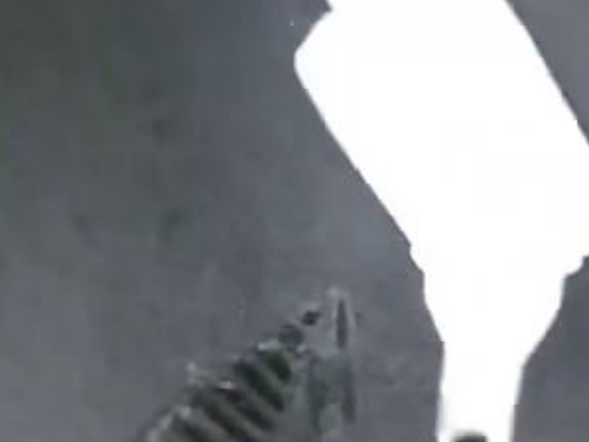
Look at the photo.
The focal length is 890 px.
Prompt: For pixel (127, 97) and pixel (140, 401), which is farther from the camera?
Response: Pixel (140, 401)

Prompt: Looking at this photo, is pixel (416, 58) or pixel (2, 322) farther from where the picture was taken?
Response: Pixel (2, 322)

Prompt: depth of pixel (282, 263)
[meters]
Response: ~0.178 meters

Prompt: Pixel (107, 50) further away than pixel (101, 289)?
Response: No

